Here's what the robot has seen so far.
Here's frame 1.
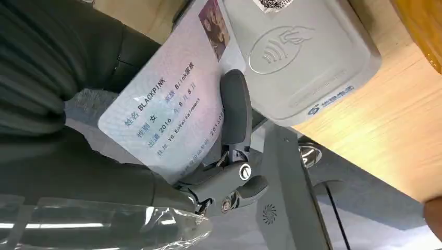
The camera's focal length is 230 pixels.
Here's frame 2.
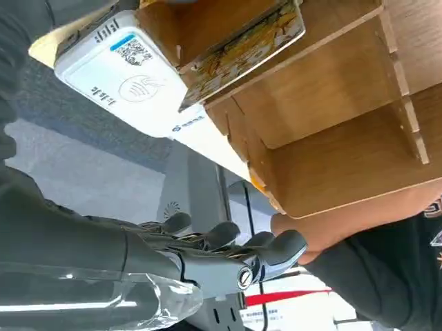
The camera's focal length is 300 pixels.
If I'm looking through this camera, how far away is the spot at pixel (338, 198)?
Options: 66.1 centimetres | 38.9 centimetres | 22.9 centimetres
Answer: 22.9 centimetres
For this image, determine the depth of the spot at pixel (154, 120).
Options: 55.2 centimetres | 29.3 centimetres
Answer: 29.3 centimetres
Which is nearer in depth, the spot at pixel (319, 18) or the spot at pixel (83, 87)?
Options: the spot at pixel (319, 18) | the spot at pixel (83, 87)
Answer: the spot at pixel (319, 18)
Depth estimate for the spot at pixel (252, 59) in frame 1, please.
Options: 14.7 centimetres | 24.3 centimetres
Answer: 14.7 centimetres
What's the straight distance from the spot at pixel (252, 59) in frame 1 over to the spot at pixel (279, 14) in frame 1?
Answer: 3.1 centimetres.
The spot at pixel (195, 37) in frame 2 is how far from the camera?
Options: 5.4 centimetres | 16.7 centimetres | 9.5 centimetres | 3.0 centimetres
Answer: 16.7 centimetres
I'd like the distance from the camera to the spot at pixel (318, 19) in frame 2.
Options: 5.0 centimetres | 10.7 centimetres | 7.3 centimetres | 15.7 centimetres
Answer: 15.7 centimetres
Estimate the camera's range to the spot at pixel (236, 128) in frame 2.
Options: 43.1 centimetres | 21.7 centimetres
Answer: 21.7 centimetres
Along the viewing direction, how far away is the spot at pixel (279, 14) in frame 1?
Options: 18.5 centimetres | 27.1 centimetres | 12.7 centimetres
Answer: 12.7 centimetres
